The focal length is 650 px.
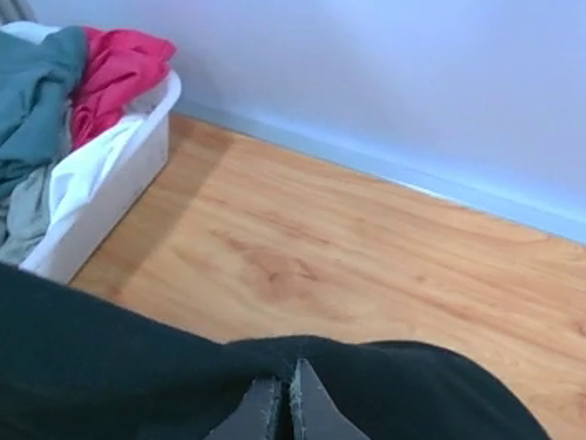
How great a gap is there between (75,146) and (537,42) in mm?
415

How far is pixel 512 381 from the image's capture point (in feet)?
1.785

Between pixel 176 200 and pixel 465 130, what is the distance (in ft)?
1.019

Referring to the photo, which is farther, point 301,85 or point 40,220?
point 301,85

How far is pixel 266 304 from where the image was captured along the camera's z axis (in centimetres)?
62.0

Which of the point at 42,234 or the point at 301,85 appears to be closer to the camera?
the point at 42,234

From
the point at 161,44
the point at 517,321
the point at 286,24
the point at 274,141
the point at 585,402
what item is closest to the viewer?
the point at 585,402

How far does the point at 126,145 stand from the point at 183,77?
198mm

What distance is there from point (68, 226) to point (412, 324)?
0.322 m

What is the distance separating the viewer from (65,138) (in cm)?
61.6

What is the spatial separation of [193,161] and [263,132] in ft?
0.286

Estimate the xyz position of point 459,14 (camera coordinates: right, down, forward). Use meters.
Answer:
(0.133, -0.164, 0.533)

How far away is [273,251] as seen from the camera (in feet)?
2.150

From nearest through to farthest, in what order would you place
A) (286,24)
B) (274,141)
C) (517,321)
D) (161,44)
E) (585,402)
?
1. (585,402)
2. (517,321)
3. (286,24)
4. (161,44)
5. (274,141)

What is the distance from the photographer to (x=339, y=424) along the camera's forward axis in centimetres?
10.0

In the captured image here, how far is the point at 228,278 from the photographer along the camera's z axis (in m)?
0.642

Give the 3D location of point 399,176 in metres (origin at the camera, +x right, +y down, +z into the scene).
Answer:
(0.113, -0.045, 0.691)

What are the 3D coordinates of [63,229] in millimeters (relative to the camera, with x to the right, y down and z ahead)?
(-203, 9, 570)

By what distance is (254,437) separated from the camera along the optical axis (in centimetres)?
9.3

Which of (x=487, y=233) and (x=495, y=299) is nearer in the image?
(x=495, y=299)

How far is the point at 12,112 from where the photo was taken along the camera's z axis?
60.8cm

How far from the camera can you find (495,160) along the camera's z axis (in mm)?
631

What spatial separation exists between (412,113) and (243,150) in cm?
20.2
